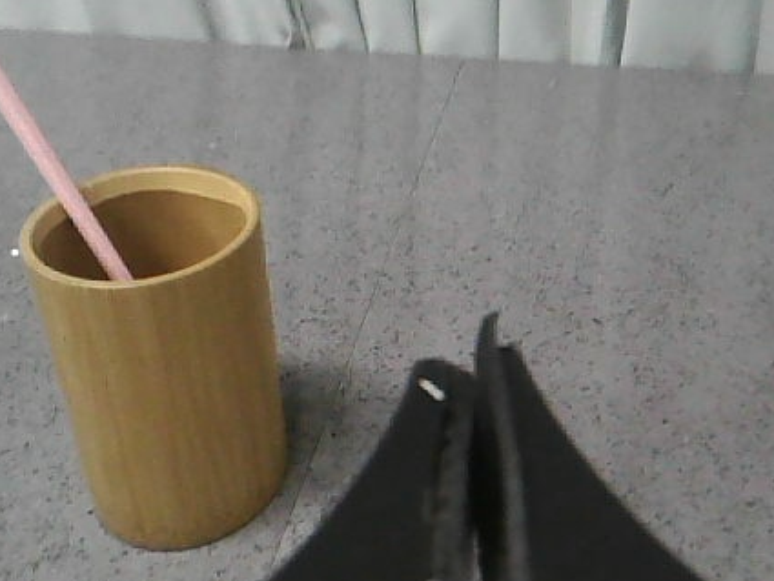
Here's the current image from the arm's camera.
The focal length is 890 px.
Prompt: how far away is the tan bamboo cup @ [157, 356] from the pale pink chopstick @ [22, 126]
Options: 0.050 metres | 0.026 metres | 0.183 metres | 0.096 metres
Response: 0.096 metres

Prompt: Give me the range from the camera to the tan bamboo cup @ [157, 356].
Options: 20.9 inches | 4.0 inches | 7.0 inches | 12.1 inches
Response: 12.1 inches

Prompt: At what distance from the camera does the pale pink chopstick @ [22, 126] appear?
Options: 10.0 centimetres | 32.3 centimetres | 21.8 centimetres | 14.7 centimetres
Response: 32.3 centimetres

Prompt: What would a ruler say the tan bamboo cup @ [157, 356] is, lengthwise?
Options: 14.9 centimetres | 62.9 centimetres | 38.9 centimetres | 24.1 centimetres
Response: 14.9 centimetres

